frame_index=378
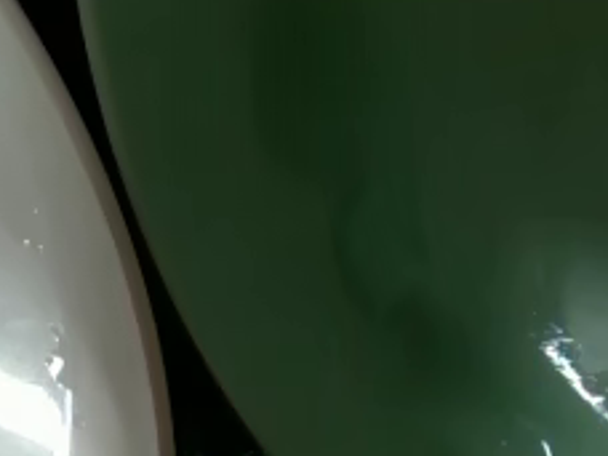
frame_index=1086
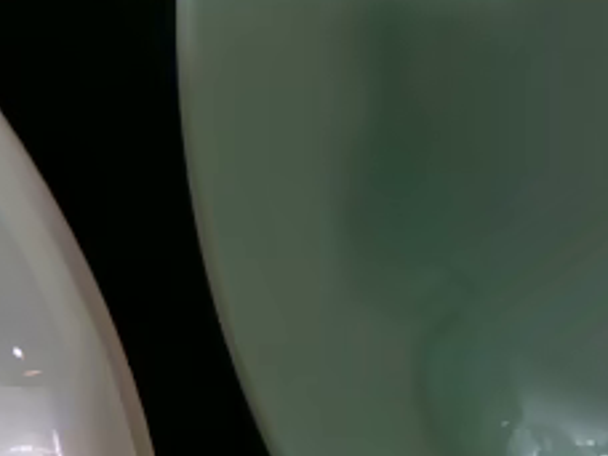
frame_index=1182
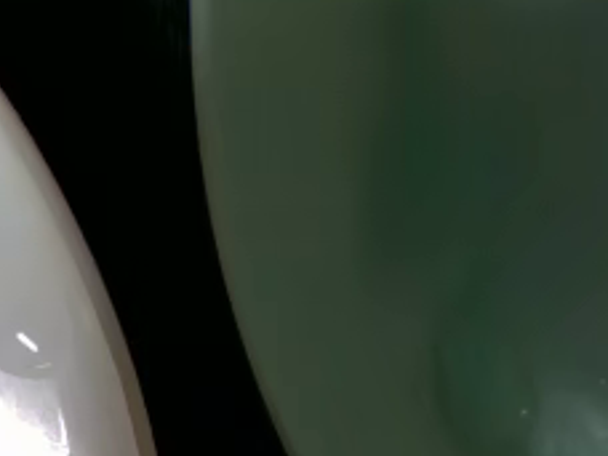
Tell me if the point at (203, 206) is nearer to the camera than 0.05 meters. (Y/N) N
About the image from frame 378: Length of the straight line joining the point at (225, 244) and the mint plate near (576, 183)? 0.036 meters
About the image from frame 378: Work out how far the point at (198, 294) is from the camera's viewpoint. 0.087 meters
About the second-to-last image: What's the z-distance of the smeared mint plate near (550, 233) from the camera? 0.090 meters
